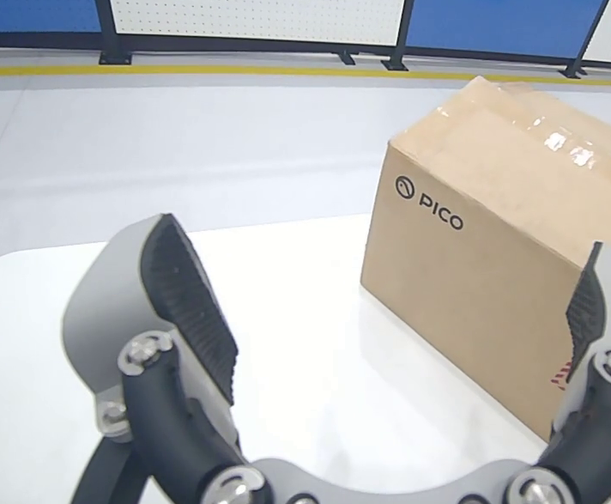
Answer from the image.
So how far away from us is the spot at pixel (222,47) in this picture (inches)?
86.9 inches.
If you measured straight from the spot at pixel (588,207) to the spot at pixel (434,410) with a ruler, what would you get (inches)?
7.8 inches.
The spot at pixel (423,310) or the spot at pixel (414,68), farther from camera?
The spot at pixel (414,68).
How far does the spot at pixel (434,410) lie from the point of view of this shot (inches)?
12.9 inches.
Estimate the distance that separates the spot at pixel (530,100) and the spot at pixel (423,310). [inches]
7.9 inches.
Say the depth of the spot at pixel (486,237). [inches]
10.2 inches.
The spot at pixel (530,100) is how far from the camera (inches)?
12.1 inches.
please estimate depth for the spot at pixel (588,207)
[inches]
9.4 inches.
